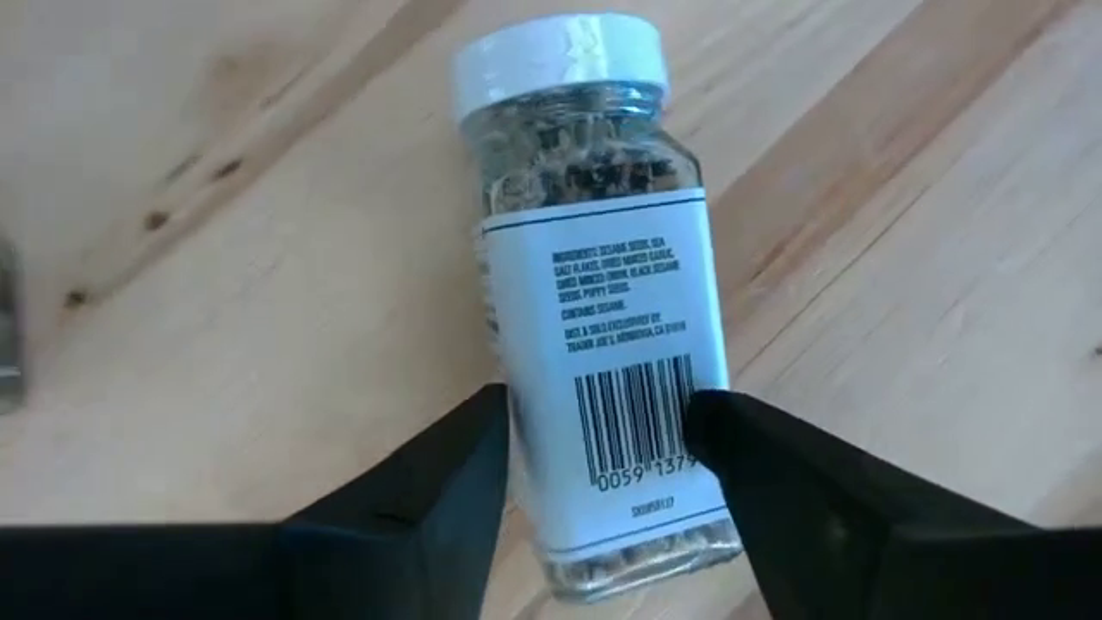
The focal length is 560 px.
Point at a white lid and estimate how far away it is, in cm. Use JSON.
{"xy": [562, 66], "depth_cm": 9.9}
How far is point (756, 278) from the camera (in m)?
0.148
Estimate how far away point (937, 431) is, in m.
0.157
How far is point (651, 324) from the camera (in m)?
0.104
